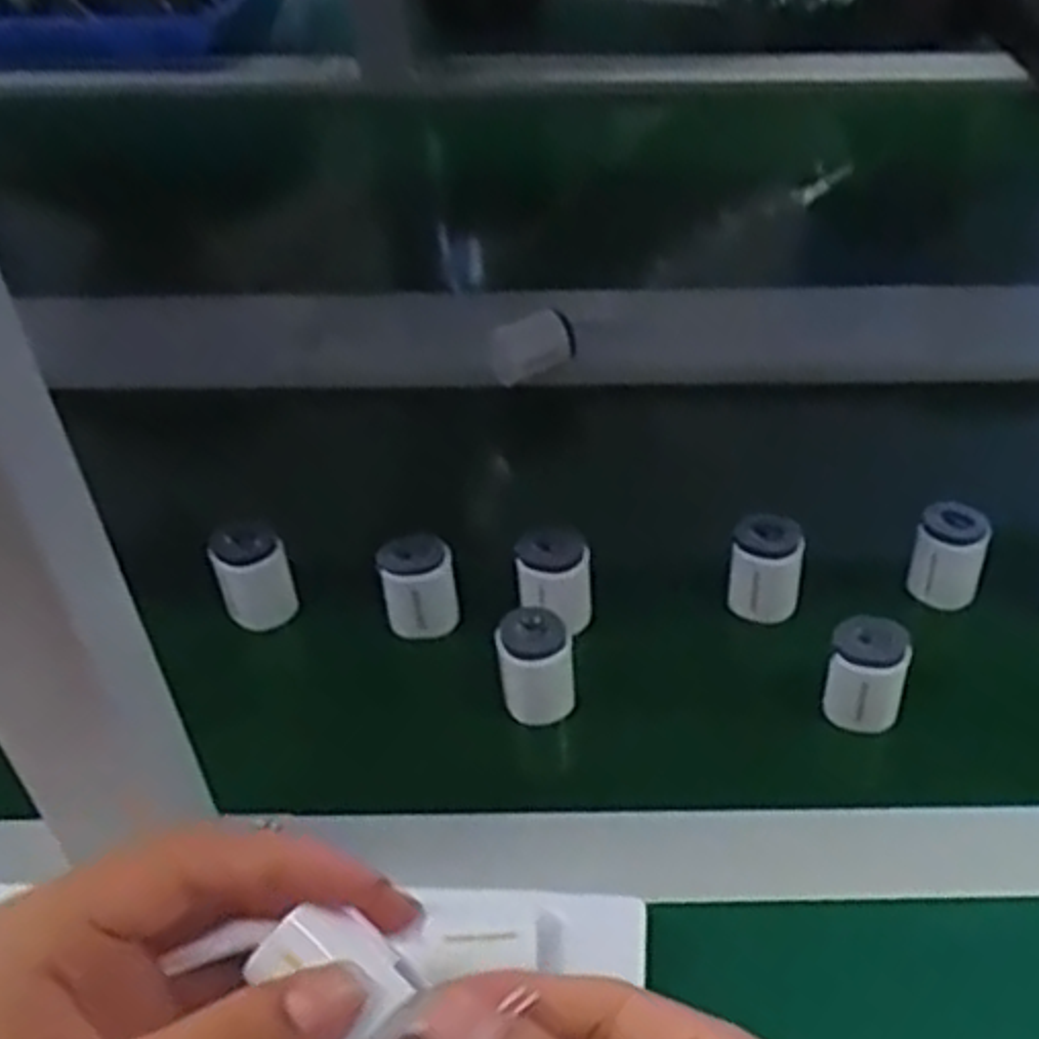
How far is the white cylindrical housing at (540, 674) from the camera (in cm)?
50.0
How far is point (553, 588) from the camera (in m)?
0.518
